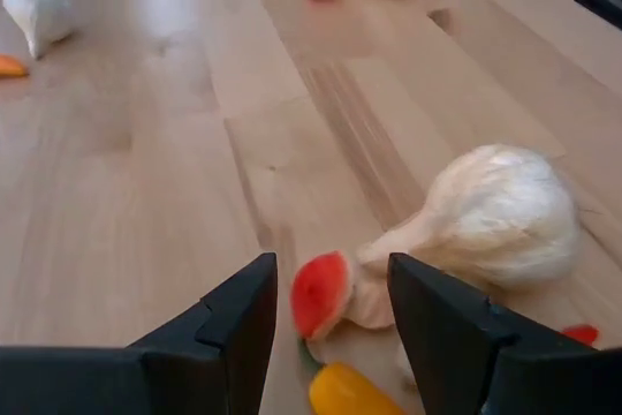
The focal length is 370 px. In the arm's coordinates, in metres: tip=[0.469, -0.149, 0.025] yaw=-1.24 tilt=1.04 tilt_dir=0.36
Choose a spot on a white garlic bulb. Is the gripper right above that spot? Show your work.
White garlic bulb: at (501, 219)
Going straight down, the gripper lands at: (334, 282)
Offset right in the image ≈ 0.046 m
Offset up in the image ≈ 0.007 m
Image right, in the arm's axes = (cos(yaw), sin(yaw)) = (cos(-1.24), sin(-1.24)) = (0.325, -0.946)
Image up, in the arm's axes = (-sin(yaw), cos(yaw)) = (0.946, 0.325)
Move = offset right * image right + offset up * image up = 0.046 * (0.325, -0.946) + 0.007 * (0.946, 0.325) = (0.022, -0.041) m
Goal = tip + move = (0.469, -0.149) + (0.022, -0.041) = (0.491, -0.190) m
Length of the move = sqrt(0.022^2 + (-0.041)^2) = 0.047 m
Lined up (within 0.02 m)? 0.047 >= 0.02, so no
